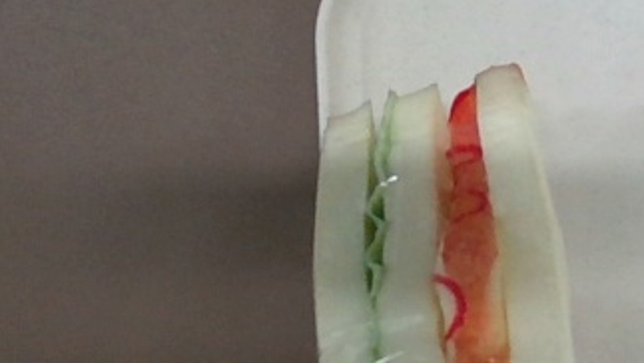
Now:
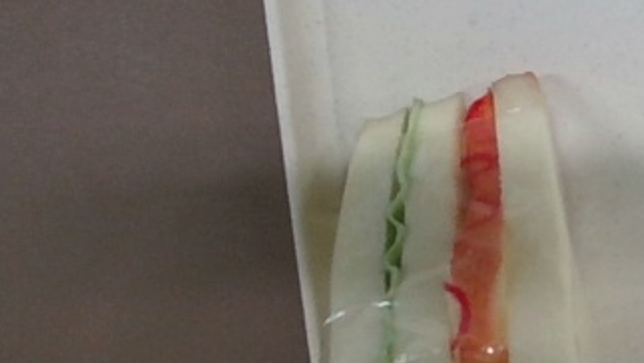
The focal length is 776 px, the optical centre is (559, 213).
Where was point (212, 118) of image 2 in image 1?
[261, 150]
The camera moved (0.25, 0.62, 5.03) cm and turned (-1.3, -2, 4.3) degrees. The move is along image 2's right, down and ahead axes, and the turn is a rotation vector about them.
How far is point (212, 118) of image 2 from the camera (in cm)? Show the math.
Same point in image 1: (261, 150)
Lens distortion: small
With the camera's turn undone = (261, 150) rotated by (1.3, 2, -4.3) degrees = (287, 154)
Shift in x = 287 - 212 = 75 px
Pixels from centre = 287 - 559 = -272 px
Depth = (focal length × move right - pixels from centre × move ahead) / shift = (776 × 0.25 - (-272) × 5.03) / 75 = (194 - (-1368.16)) / 75 = 1562.16 / 75 = 20.8 cm
